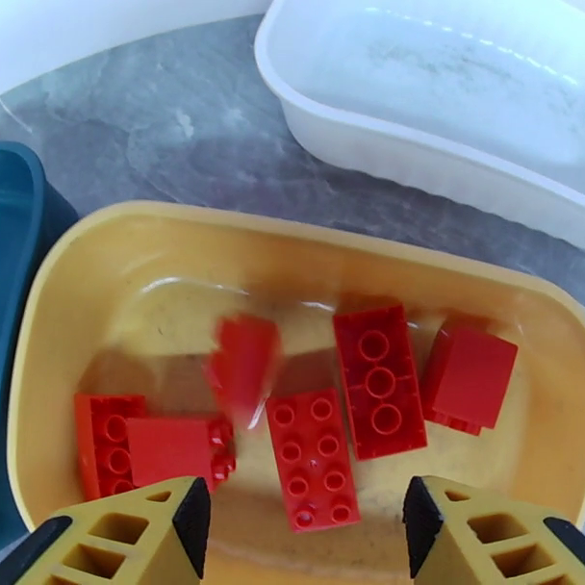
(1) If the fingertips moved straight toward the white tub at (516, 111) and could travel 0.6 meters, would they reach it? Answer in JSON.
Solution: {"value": true}
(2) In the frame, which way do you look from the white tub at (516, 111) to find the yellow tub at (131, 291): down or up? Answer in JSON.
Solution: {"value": "down"}
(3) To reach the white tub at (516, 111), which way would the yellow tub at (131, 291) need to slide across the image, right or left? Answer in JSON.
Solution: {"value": "right"}
